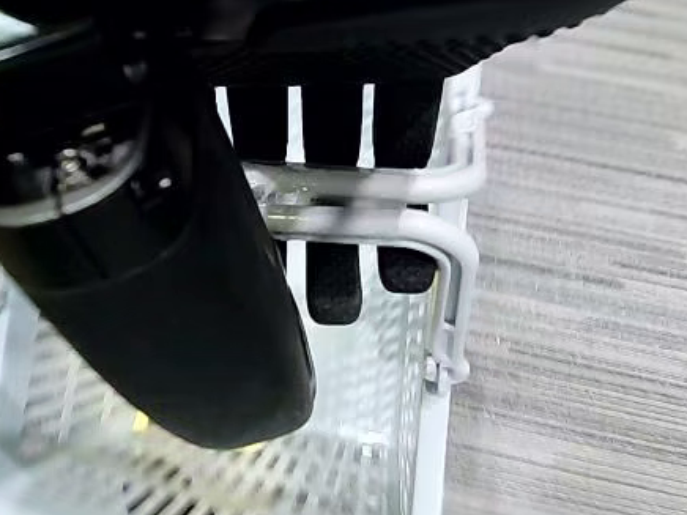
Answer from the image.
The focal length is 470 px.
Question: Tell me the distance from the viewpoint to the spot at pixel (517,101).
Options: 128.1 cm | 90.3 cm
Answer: 90.3 cm

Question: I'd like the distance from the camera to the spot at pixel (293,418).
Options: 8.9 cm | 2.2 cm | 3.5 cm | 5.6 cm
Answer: 8.9 cm

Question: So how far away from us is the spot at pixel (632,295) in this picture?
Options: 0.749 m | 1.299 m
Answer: 0.749 m

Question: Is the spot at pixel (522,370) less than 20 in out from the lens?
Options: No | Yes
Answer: No

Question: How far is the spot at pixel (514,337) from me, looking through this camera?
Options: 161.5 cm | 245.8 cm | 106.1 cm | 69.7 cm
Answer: 69.7 cm

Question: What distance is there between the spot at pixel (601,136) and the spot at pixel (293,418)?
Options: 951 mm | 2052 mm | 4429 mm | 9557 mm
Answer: 951 mm

